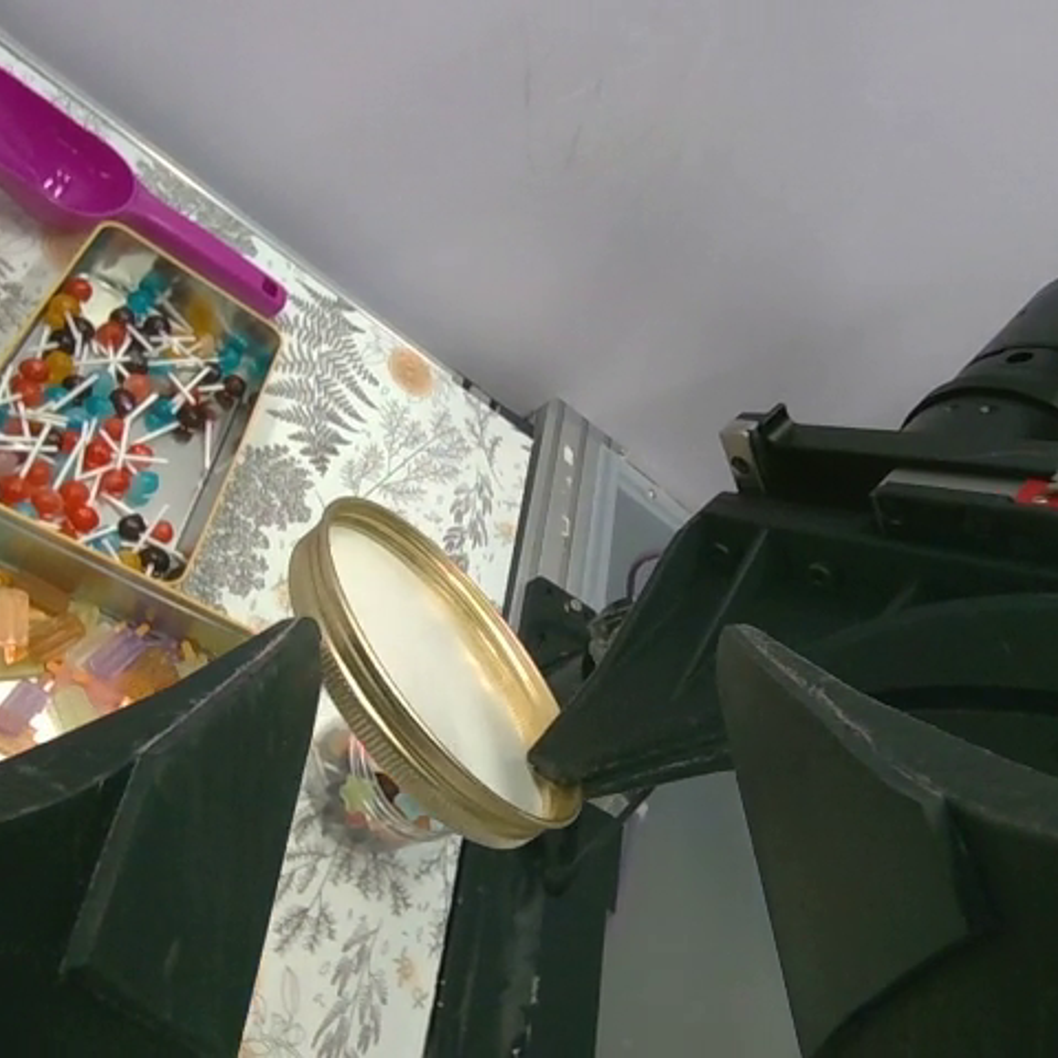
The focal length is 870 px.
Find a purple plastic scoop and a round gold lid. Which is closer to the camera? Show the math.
Purple plastic scoop: pixel (60, 170), depth: about 48.2 cm
Round gold lid: pixel (433, 682), depth: about 18.2 cm
Comparison: 18.2 < 48.2
Closer: round gold lid
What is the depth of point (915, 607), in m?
0.174
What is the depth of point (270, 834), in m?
0.123
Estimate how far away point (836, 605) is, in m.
0.197
